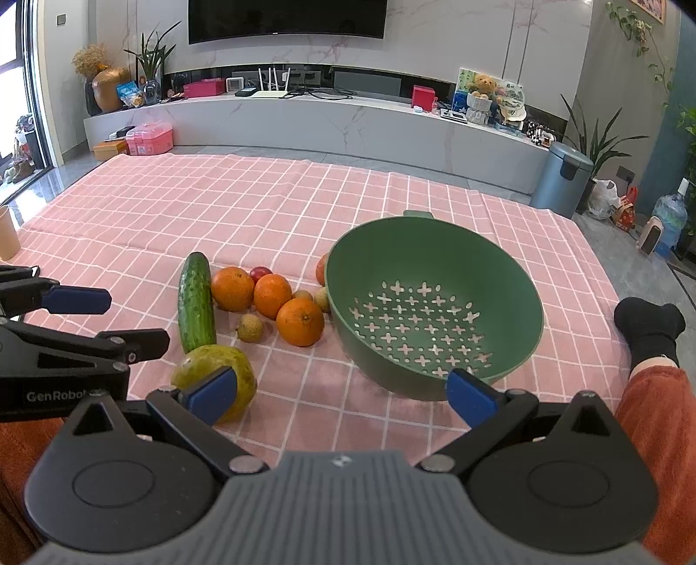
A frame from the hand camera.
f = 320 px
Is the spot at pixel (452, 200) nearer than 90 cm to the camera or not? Yes
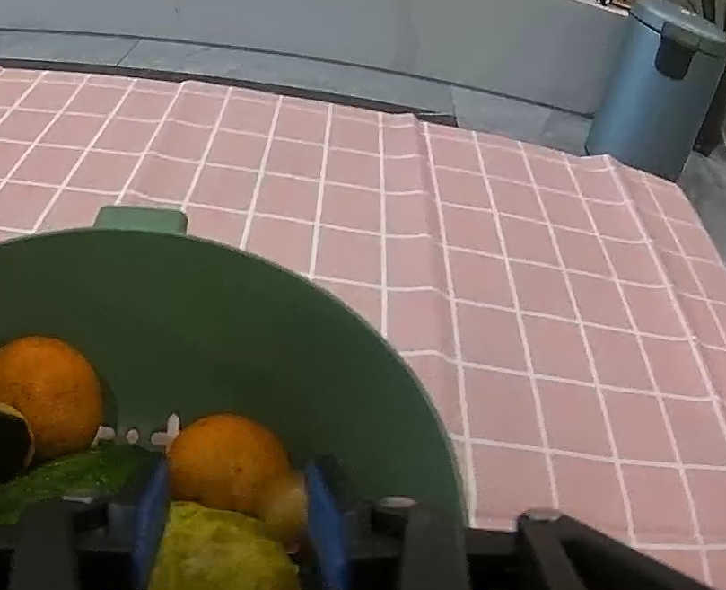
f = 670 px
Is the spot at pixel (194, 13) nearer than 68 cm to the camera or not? No
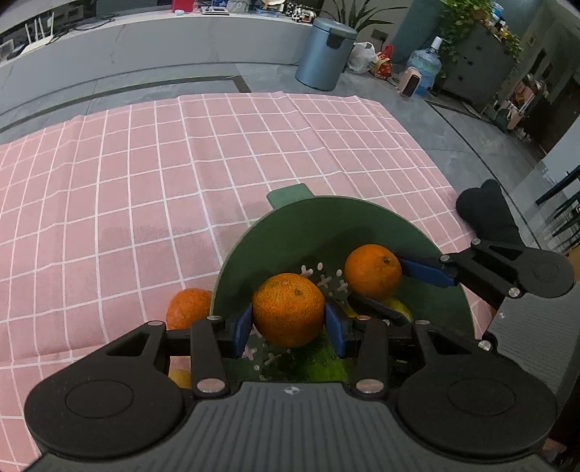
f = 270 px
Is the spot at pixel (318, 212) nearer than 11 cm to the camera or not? No
